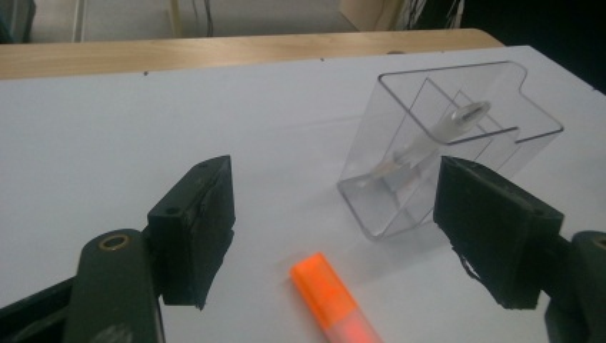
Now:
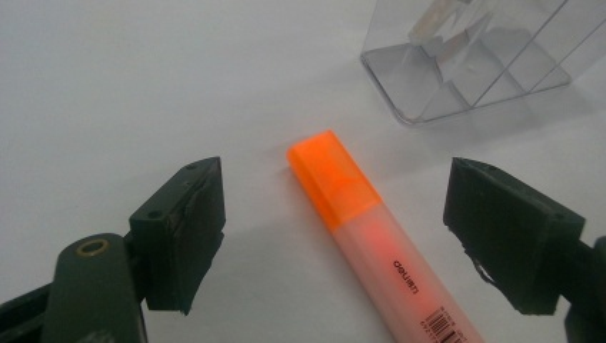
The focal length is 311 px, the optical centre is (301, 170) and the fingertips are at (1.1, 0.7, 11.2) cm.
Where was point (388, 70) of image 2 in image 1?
[357, 198]
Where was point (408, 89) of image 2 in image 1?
[372, 214]
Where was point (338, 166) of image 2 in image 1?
[326, 280]
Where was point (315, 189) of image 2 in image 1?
[311, 297]
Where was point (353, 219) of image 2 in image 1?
[339, 321]
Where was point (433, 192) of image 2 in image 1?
[392, 293]
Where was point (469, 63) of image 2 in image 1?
[418, 190]
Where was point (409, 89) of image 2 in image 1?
[374, 211]
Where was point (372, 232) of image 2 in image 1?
[353, 331]
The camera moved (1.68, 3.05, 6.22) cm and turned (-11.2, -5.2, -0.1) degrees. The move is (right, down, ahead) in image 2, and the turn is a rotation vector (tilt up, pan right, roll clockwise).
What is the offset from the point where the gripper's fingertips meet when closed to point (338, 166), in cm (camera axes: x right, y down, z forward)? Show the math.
Same point in image 1: (326, 280)
Lens distortion: small
With the camera's turn undone = (326, 280) rotated by (11.2, 5.2, 0.1) degrees = (353, 216)
Disparity in y = 216 - 166 = 50 px
Pixels from centre = 216 - 170 = 46 px
Depth = (focal length · move down - pixels from centre · move ahead) / disparity = (311 · 3.05 - 46 · 6.22) / 50 = (948.55 - 286.12) / 50 = 662.43 / 50 = 13.2 cm
Right of the camera = (x - centre x) · depth / focal length = (338 - 301) · 13.2 / 311 = 1.6 cm
Down from the camera = (y - centre y) · depth / focal length = (166 - 170) · 13.2 / 311 = -0.2 cm
From the fingertips = (right, down, depth) - fingertips = (1.6, -0.2, 13.2) - (1.1, 0.7, 11.2) = (0.5, -0.9, 2.0) cm
Between the fingers? no
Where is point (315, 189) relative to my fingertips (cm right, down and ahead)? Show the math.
Same point in image 1: (311, 297)
Lens distortion: small
With the camera's turn undone = (311, 297) rotated by (11.2, 5.2, 0.1) degrees = (338, 231)
Disparity in y = 231 - 189 = 42 px
Pixels from centre = 231 - 170 = 61 px
Depth = (focal length · move down - pixels from centre · move ahead) / disparity = (311 · 3.05 - 61 · 6.22) / 42 = (948.55 - 379.42) / 42 = 569.13 / 42 = 13.6 cm
Right of the camera = (x - centre x) · depth / focal length = (315 - 301) · 13.6 / 311 = 0.6 cm
Down from the camera = (y - centre y) · depth / focal length = (189 - 170) · 13.6 / 311 = 0.8 cm
From the fingertips = (right, down, depth) - fingertips = (0.6, 0.8, 13.6) - (1.1, 0.7, 11.2) = (-0.5, 0.1, 2.4) cm
Between the fingers? no
